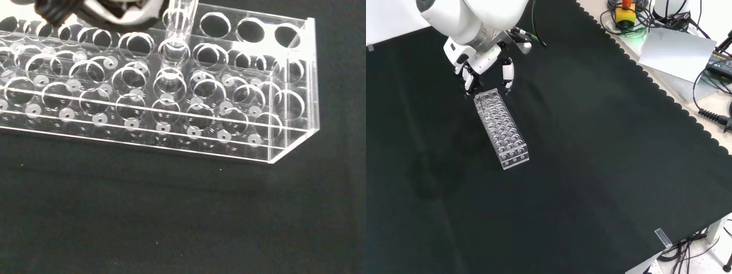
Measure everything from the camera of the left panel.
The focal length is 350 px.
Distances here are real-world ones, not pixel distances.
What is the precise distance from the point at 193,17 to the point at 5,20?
0.142 m

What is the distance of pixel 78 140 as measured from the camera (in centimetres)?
26.1

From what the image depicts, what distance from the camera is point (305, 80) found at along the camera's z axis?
0.225 metres

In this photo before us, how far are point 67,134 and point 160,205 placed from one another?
0.286ft

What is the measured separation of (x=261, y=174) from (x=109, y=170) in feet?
0.382

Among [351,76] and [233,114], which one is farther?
[351,76]

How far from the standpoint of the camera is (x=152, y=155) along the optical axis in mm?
265

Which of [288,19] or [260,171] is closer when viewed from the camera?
[288,19]

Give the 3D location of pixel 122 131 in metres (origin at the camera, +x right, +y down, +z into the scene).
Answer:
(-0.048, -0.005, 0.265)

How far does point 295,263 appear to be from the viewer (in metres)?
0.252

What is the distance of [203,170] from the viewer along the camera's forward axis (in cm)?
26.6

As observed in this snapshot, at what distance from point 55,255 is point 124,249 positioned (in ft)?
0.146

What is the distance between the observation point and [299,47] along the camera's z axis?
0.236m

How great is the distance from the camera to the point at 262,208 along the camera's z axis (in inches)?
10.33

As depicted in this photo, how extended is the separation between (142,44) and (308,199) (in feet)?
0.578

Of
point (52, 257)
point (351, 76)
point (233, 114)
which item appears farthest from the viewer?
point (351, 76)

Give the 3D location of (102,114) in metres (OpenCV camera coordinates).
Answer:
(-0.061, -0.017, 0.260)

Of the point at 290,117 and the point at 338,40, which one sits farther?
the point at 338,40

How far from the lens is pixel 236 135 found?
271 millimetres

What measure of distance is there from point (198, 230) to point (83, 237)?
0.080 metres

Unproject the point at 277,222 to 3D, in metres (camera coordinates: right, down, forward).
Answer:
(0.069, 0.063, 0.261)

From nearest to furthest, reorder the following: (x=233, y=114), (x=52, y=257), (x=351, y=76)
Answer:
(x=52, y=257)
(x=233, y=114)
(x=351, y=76)

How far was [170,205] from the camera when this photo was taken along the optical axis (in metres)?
0.254
